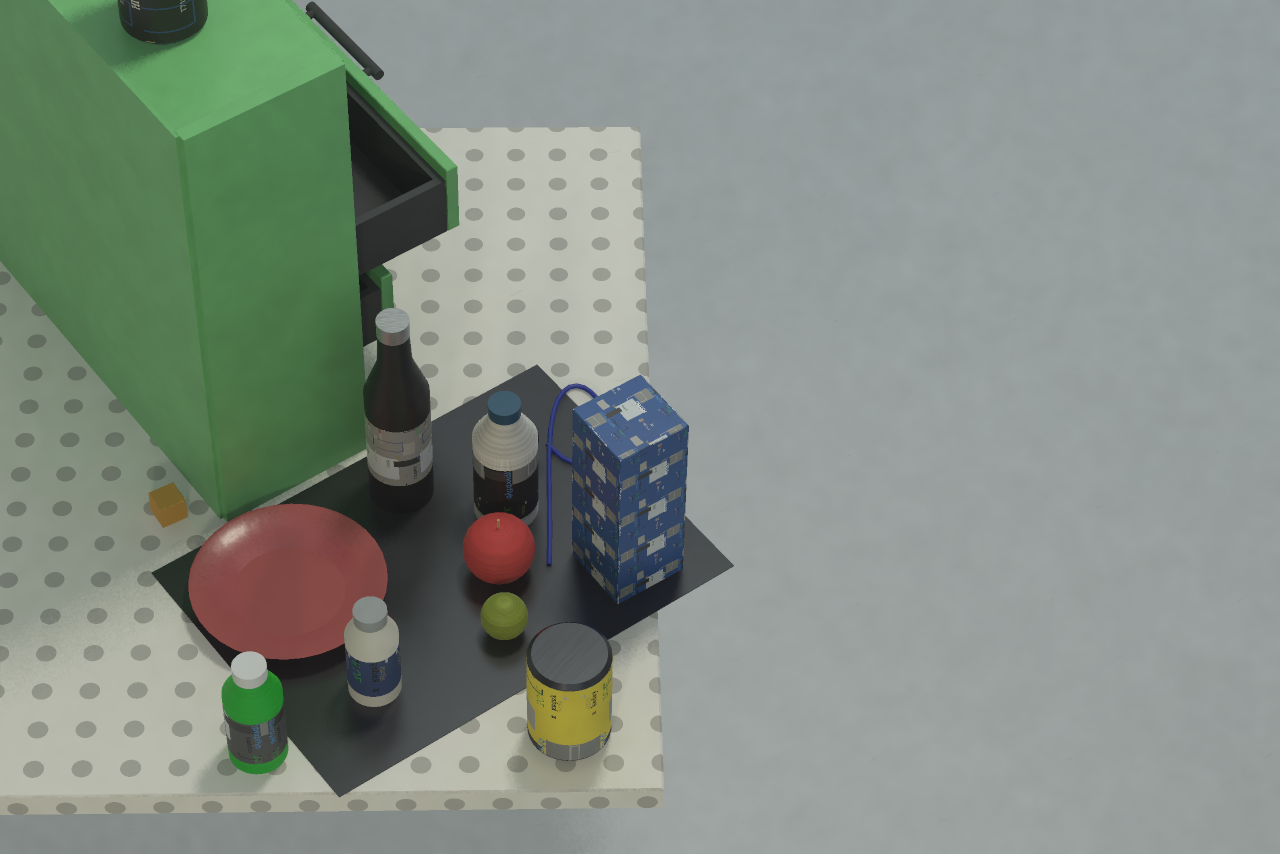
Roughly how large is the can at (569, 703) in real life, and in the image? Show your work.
Real size ≈ 12.5 cm
Edges: (569, 622), (569, 760)
Size in pixels = 760 - 622 = 138 px
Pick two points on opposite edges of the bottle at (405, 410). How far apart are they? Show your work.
Real size ≈ 5.9 cm
Edges: (364, 412), (430, 409)
Size in pixels = √((430 - 364)² + (412 - 409)²) = 66 px
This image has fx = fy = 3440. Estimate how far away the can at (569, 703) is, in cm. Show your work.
Depth = focal length × real size / size in pixels = 3440 × 12.5 / 138 = 311.6 cm
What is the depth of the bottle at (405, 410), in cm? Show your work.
Depth = focal length × real size / size in pixels = 3440 × 5.9 / 66 = 307.5 cm
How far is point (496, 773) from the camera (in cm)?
299.3
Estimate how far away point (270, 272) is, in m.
2.980
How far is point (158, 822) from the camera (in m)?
3.936
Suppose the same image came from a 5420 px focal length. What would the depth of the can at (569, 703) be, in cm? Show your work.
Depth = focal length × real size / size in pixels = 5420 × 12.5 / 138 = 490.9 cm
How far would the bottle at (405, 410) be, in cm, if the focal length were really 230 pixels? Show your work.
Depth = focal length × real size / size in pixels = 230 × 5.9 / 66 = 20.6 cm
